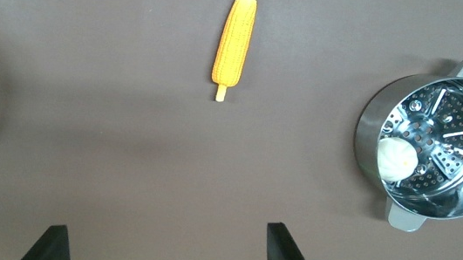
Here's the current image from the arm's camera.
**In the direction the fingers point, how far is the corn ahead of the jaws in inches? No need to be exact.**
16

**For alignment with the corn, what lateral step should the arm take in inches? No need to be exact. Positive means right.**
4

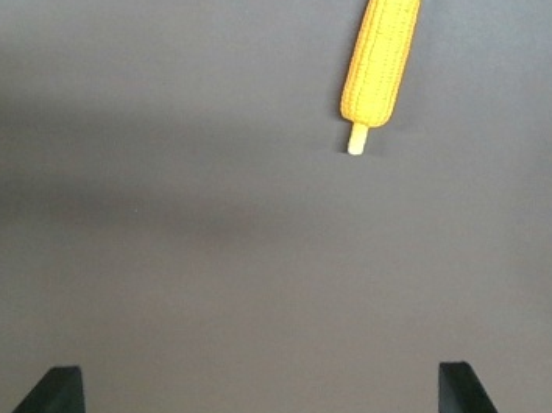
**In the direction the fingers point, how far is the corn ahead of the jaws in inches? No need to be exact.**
15

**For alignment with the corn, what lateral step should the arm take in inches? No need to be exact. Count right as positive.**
3

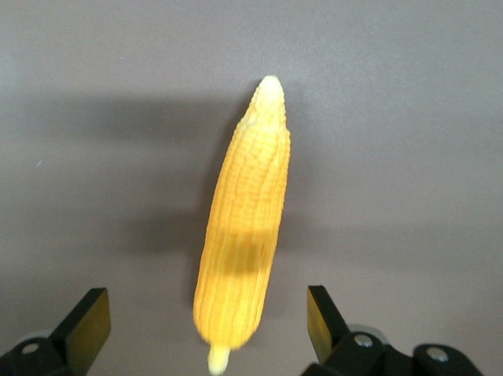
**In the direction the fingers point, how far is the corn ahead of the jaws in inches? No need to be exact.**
2

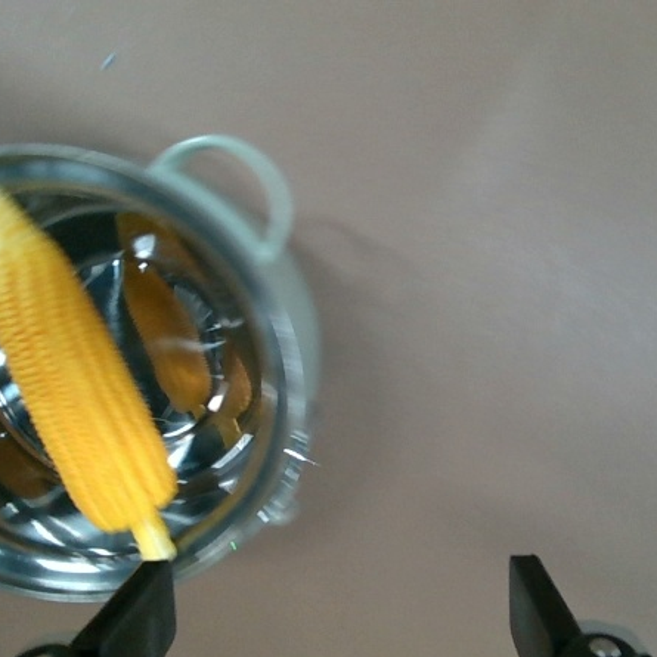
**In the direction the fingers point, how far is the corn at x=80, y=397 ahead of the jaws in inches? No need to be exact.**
5

